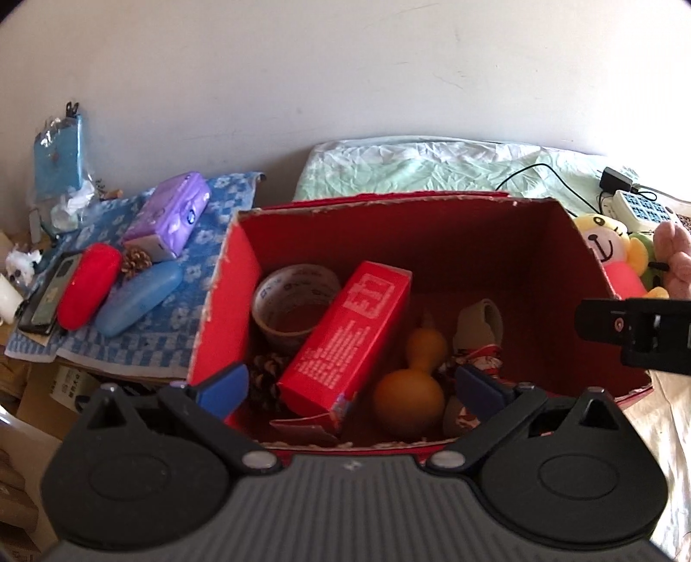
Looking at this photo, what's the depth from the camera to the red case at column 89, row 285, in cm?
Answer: I'd estimate 36.1 cm.
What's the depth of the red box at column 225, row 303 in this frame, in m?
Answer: Around 0.228 m.
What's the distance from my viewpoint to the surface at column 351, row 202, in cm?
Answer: Depth: 25.9 cm.
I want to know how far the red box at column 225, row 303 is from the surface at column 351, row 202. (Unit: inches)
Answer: 5.1 in or so.
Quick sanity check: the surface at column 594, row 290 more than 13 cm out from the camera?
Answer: yes
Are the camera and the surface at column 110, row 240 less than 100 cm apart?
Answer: yes
